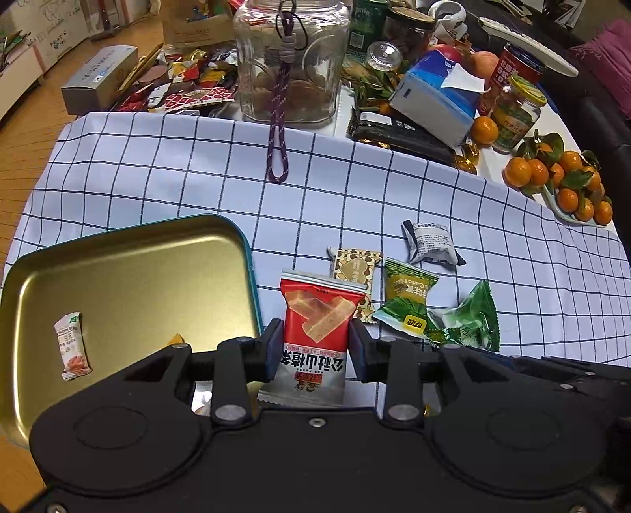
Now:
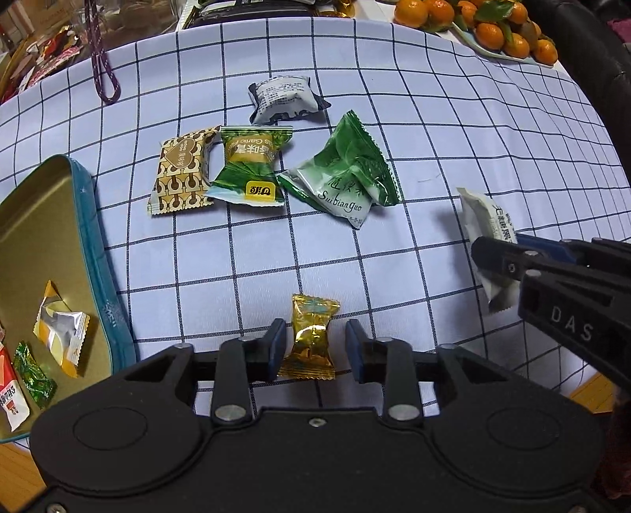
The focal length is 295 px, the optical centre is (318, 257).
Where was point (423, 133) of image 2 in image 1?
[512, 291]
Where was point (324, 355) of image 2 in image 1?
hidden
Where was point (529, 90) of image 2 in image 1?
[584, 252]
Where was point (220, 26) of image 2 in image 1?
[391, 154]
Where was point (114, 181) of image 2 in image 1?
[272, 264]
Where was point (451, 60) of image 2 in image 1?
[538, 224]
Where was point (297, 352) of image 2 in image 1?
hidden
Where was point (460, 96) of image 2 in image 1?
[539, 260]
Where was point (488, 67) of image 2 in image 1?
[561, 231]
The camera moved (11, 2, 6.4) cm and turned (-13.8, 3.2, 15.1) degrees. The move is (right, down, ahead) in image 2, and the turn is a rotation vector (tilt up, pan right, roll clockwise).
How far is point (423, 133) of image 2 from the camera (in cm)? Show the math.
Same point in image 1: (512, 291)
Lens distortion: too large to triangulate
Depth by eye ≈ 22.5 cm
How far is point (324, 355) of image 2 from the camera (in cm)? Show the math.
Same point in image 1: hidden, so can't triangulate
Depth by eye ≈ 16.3 cm
